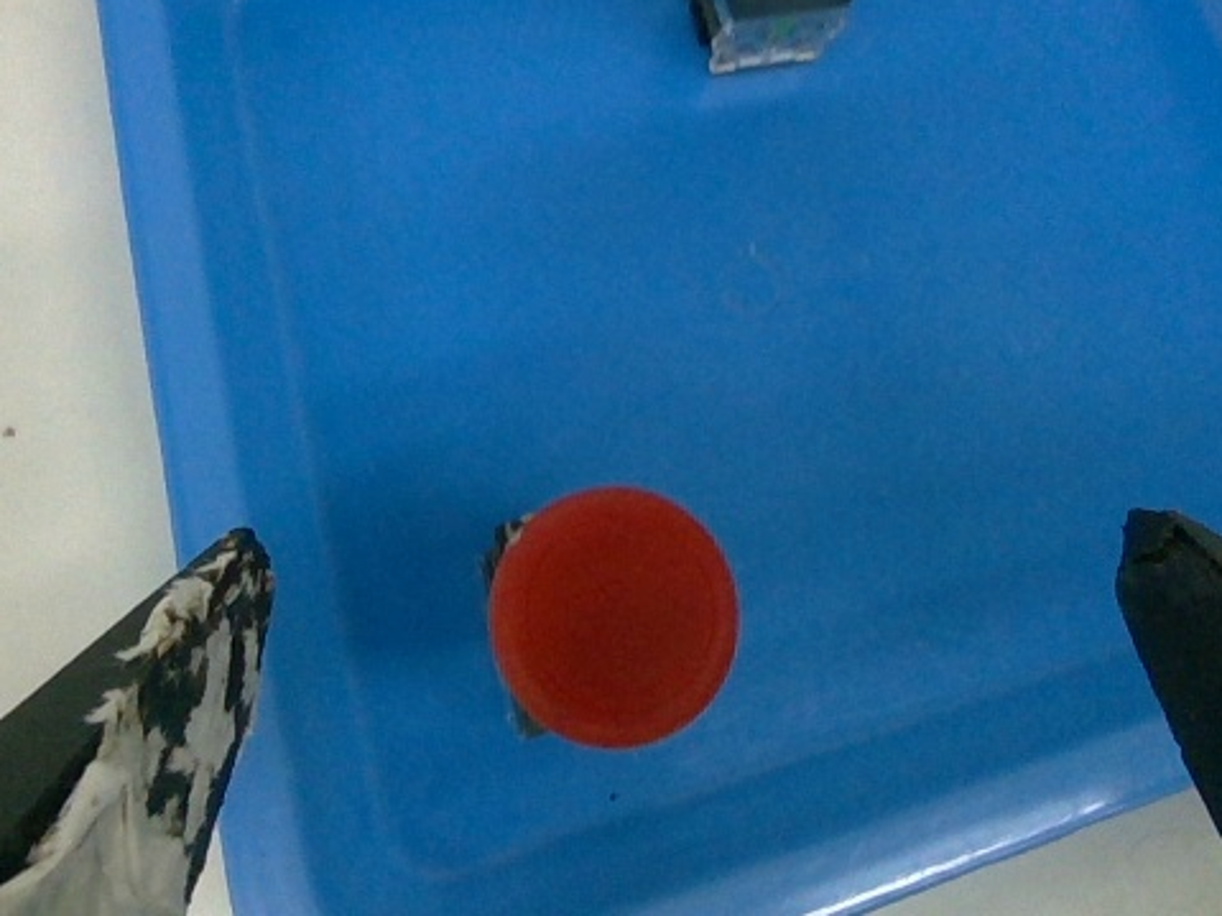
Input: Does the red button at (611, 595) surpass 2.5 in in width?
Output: No.
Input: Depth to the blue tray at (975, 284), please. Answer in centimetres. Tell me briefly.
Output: The distance from the camera to the blue tray at (975, 284) is 26.9 cm.
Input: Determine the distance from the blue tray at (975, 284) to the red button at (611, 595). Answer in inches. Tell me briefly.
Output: From the blue tray at (975, 284) to the red button at (611, 595) it is 6.2 in.
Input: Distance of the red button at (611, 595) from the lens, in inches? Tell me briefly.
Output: The camera sees the red button at (611, 595) at a depth of 6.2 in.
